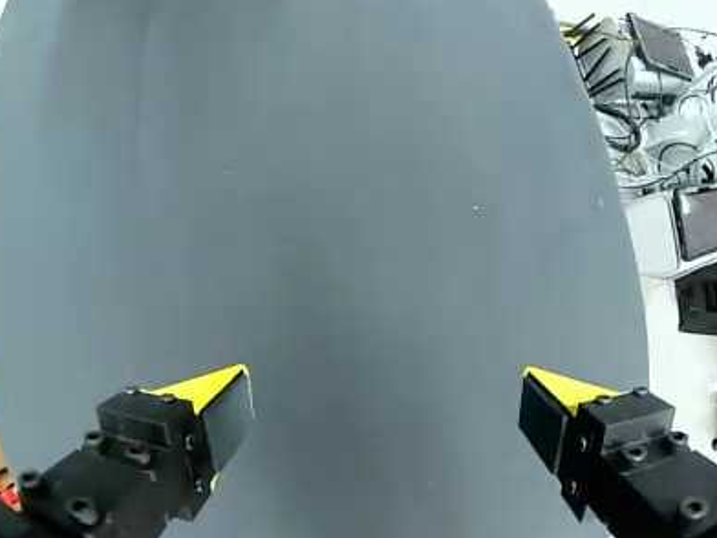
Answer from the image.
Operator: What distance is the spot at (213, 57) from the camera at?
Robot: 28.0 centimeters
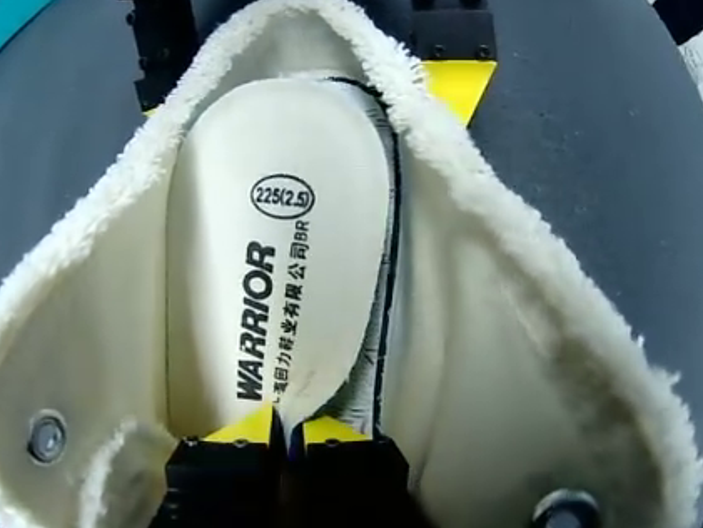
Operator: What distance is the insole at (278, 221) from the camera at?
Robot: 8.6 centimeters
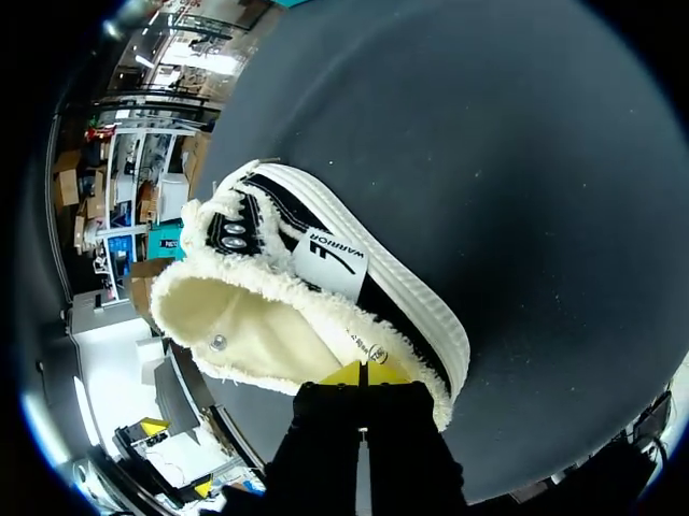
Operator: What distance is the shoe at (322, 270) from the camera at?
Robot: 9.6 centimeters
